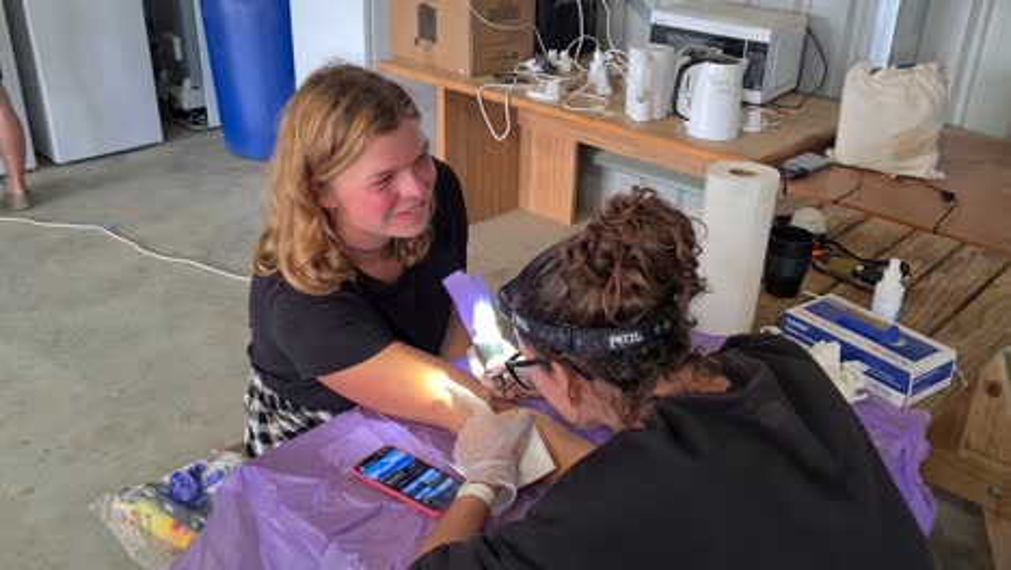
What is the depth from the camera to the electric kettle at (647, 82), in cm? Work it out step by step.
Opposite edges: (653, 43), (645, 121)
Actual size parallel to the image plane ≈ 21.4 cm
Size in the image = sqrt((653 - 645)^2 + (121 - 43)^2) = 78 px
Focal length ≈ 940 px
Depth = focal length * actual size / size in the image = 940 * 21.4 / 78 = 257.9 cm
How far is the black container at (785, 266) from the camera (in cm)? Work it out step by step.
Opposite edges: (794, 226), (781, 298)
Actual size parallel to the image plane ≈ 12.2 cm
Size in the image = sqrt((794 - 781)^2 + (298 - 226)^2) = 73 px
Depth = focal length * actual size / size in the image = 940 * 12.2 / 73 = 157.1 cm
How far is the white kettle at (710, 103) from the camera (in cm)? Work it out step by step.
Opposite edges: (709, 54), (709, 141)
Actual size parallel to the image plane ≈ 22.2 cm
Size in the image = 141 - 54 = 87 px
Depth = focal length * actual size / size in the image = 940 * 22.2 / 87 = 239.9 cm
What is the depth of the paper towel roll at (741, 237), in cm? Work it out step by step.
Opposite edges: (745, 161), (725, 335)
Actual size parallel to the image plane ≈ 27.0 cm
Size in the image = sqrt((745 - 725)^2 + (335 - 161)^2) = 175 px
Depth = focal length * actual size / size in the image = 940 * 27.0 / 175 = 145.0 cm
